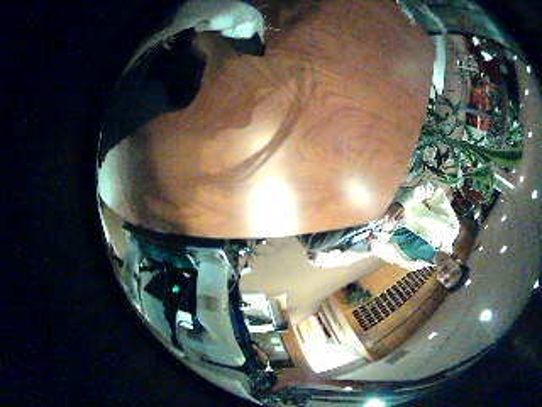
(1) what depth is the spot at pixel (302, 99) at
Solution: 15.2 centimeters.
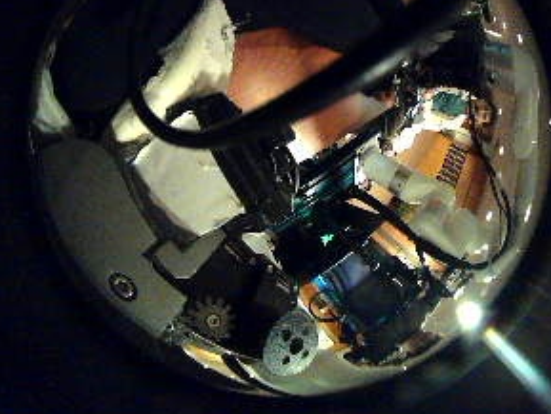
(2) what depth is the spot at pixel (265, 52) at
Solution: 9.7 centimeters.
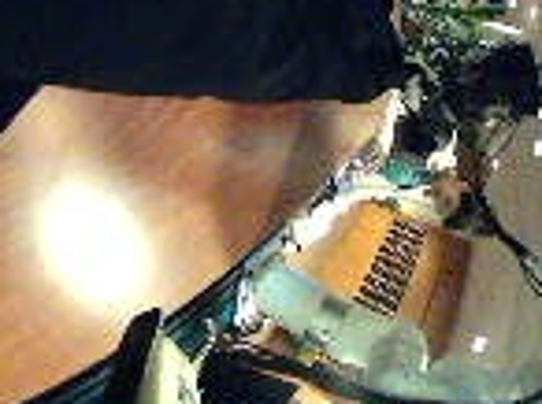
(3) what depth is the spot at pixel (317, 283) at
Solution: 48.3 centimeters.
